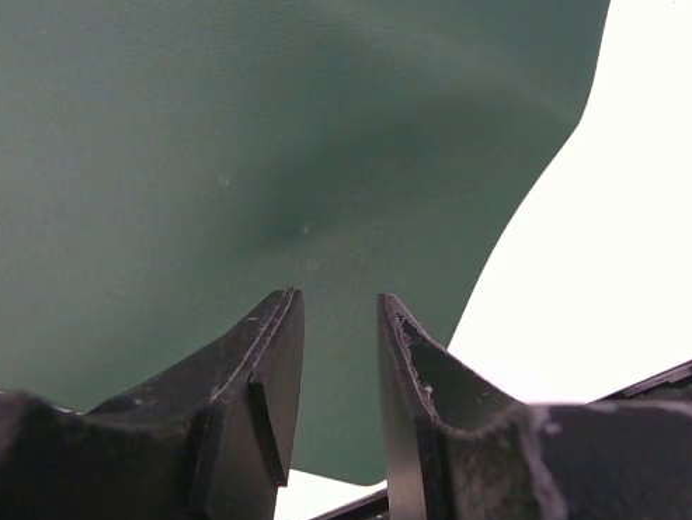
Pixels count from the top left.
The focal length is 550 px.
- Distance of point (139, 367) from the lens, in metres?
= 0.27
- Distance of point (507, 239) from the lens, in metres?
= 0.30
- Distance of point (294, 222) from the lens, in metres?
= 0.27
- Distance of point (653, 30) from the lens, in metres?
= 0.29
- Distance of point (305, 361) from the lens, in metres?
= 0.29
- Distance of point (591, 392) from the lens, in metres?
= 0.33
